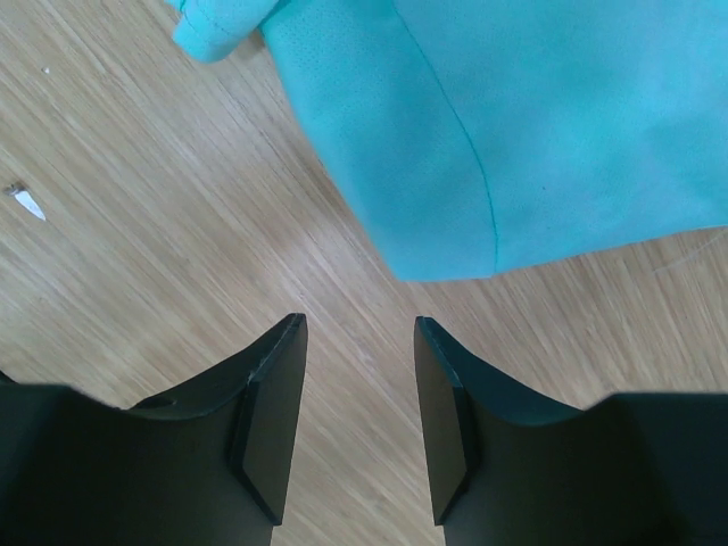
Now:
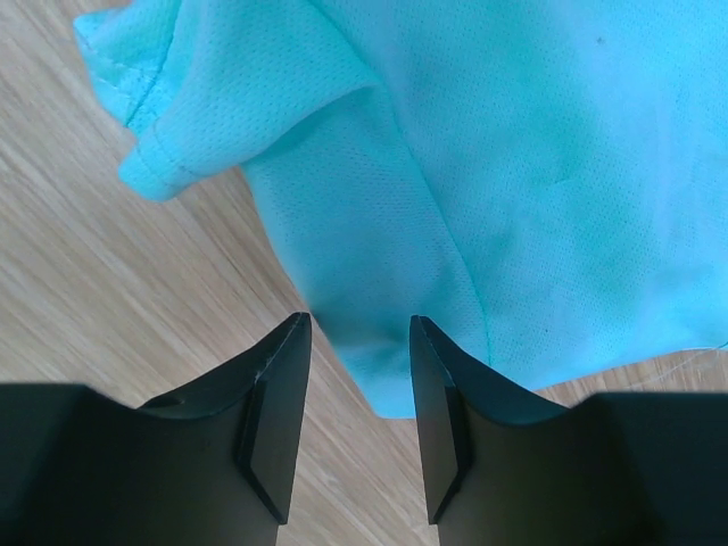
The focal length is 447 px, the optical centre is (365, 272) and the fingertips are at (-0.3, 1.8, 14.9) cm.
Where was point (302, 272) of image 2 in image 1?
[320, 134]
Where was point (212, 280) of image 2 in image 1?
[256, 161]
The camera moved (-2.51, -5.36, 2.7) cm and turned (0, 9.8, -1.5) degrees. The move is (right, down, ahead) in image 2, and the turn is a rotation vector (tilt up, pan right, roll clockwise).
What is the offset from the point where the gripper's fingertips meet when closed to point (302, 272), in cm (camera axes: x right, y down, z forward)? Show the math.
Match in image 1: (320, 134)
Lens distortion: small
Without the rotation = (320, 134) rotated by (0, -9.8, 1.5) degrees = (244, 127)
Parallax in y = 127 - 272 = -145 px
Pixels from centre = 127 - 272 = -145 px
Depth = (focal length * move down - pixels from centre * move ahead) / parallax = (447 * (-5.36) - (-145) * 2.7) / (-145) = (-2395.92 - (-391.5)) / (-145) = -2004.42 / (-145) = 13.8 cm
Right of the camera = (x - centre x) * depth / focal length = (302 - 365) * 13.8 / 447 = -1.9 cm
Down from the camera = (y - centre y) * depth / focal length = (272 - 272) * 13.8 / 447 = 0.0 cm
From the fingertips = (right, down, depth) - fingertips = (-1.9, 0.0, 13.8) - (-0.3, 1.8, 14.9) = (-1.6, -1.8, -1.1) cm
Would closing now pinch that exact spot? no
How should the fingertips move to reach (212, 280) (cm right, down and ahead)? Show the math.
Match in image 1: (256, 161)
Lens distortion: small
Without the rotation = (256, 161) rotated by (0, -9.8, 1.5) degrees = (174, 150)
Parallax in y = 150 - 280 = -130 px
Pixels from centre = 150 - 272 = -122 px
Depth = (focal length * move down - pixels from centre * move ahead) / parallax = (447 * (-5.36) - (-122) * 2.7) / (-130) = (-2395.92 - (-329.4)) / (-130) = -2066.52 / (-130) = 15.9 cm
Right of the camera = (x - centre x) * depth / focal length = (212 - 365) * 15.9 / 447 = -5.4 cm
Down from the camera = (y - centre y) * depth / focal length = (280 - 272) * 15.9 / 447 = 0.3 cm
From the fingertips = (right, down, depth) - fingertips = (-5.4, 0.3, 15.9) - (-0.3, 1.8, 14.9) = (-5.1, -1.5, 1.0) cm
Would closing now pinch that exact spot? no
